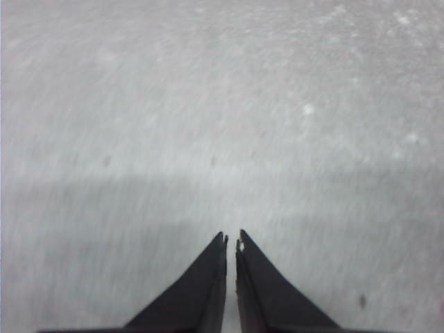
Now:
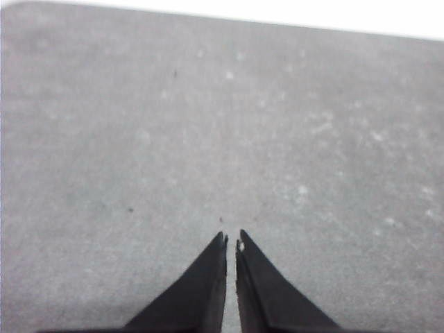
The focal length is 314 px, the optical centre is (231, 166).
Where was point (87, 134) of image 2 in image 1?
[40, 64]
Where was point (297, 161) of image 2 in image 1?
[302, 69]
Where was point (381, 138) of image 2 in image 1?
[408, 21]
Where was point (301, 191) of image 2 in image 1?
[306, 112]
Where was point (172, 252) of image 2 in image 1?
[160, 209]
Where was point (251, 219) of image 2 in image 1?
[248, 156]
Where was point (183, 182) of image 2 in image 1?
[164, 117]
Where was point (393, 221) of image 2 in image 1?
[416, 138]
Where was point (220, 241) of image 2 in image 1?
on the gripper
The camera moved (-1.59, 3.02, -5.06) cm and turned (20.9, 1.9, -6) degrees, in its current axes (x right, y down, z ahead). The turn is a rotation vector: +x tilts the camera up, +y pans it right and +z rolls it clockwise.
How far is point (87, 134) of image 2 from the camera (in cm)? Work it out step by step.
In image 1: (40, 64)
Lens distortion: small
Corrected for the turn = (40, 64) rotated by (-20.9, -1.9, 6) degrees = (43, 162)
Parallax in x = 43 - 87 = -44 px
Pixels from centre = 43 - 231 = -188 px
Depth = (focal length * move right - pixels from centre * move ahead) / parallax = (314 * (-1.59) - (-188) * (-5.06)) / (-44) = (-499.26 - 951.28) / (-44) = -1450.54 / (-44) = 33.0 cm
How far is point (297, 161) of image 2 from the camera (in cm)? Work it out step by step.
In image 1: (302, 69)
Lens distortion: small
Corrected for the turn = (302, 69) rotated by (-20.9, -1.9, 6) degrees = (292, 194)
Parallax in y = 194 - 161 = 33 px
Pixels from centre = 194 - 166 = 28 px
Depth = (focal length * move down - pixels from centre * move ahead) / parallax = (314 * 3.02 - 28 * (-5.06)) / 33 = (948.28 - (-141.68)) / 33 = 1089.96 / 33 = 33.0 cm
